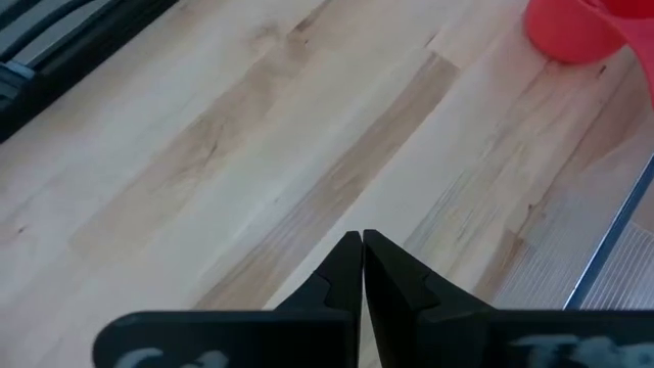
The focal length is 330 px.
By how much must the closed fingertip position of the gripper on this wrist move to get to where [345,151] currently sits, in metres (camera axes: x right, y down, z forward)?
(0.001, -0.045, 0.134)

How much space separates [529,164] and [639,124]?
0.313ft

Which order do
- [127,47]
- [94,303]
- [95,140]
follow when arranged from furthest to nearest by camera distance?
[127,47] → [95,140] → [94,303]

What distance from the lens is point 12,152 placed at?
241 mm

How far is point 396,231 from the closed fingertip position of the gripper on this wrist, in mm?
123

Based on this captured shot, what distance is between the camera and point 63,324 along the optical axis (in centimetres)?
20.9

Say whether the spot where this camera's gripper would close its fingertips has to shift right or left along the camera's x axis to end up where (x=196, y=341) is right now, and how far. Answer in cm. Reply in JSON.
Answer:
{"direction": "left", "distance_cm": 2.5}

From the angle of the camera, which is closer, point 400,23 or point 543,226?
point 543,226

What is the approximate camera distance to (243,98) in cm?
25.5

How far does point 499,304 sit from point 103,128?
12.10 inches

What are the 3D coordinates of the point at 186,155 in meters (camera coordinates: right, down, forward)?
(-0.105, -0.023, 0.242)

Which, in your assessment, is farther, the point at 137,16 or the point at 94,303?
the point at 137,16

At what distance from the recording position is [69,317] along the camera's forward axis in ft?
0.69

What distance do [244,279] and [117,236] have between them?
3.71 inches

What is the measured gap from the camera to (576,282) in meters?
0.22

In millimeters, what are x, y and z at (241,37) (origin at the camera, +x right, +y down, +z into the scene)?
(-73, -124, 271)

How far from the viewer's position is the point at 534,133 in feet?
0.81

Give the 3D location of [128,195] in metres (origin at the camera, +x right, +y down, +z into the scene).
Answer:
(-0.143, 0.006, 0.233)

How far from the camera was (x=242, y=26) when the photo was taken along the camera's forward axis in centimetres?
27.5

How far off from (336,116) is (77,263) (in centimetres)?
20.6

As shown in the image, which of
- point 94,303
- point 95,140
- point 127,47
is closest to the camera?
point 94,303

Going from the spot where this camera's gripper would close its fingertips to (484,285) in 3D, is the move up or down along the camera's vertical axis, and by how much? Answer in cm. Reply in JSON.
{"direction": "down", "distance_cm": 4.5}

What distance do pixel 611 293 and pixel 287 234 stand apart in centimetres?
21.7

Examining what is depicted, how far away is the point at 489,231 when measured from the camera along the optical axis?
227 mm

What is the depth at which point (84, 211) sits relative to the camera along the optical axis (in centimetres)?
23.0

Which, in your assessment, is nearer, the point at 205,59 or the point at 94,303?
the point at 94,303
